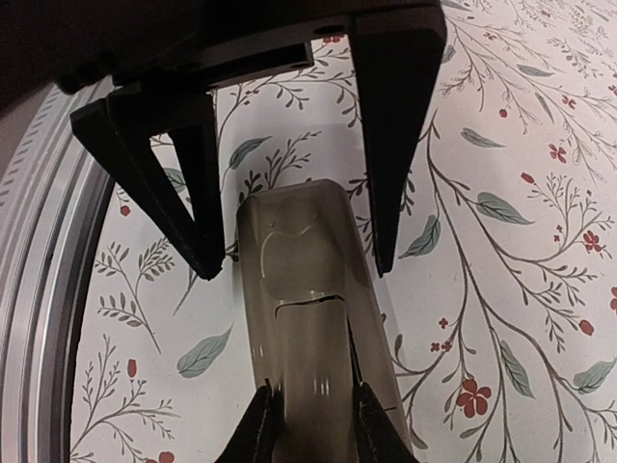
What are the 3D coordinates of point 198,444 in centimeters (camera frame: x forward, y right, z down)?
(10.9, -4.6, 8.8)

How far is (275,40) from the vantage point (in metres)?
0.072

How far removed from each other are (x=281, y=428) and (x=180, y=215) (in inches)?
2.99

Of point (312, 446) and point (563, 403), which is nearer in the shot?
point (312, 446)

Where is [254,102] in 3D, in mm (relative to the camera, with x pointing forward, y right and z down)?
(193, -35, -79)

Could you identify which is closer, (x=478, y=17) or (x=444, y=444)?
(x=444, y=444)

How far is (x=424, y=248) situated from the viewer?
0.138 meters

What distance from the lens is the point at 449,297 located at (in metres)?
0.127

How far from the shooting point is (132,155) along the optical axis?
0.287 feet

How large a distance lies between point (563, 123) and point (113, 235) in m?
0.284

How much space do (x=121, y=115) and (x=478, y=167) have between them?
6.33 inches

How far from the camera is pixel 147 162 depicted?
0.094 m

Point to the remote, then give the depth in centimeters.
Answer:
(304, 318), 10.1 centimeters

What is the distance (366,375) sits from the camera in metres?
0.096

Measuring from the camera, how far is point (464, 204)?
14.5 cm

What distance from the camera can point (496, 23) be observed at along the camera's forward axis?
22.2 cm

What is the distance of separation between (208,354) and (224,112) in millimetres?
142

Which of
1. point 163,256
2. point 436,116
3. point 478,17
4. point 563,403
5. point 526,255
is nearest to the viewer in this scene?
point 563,403
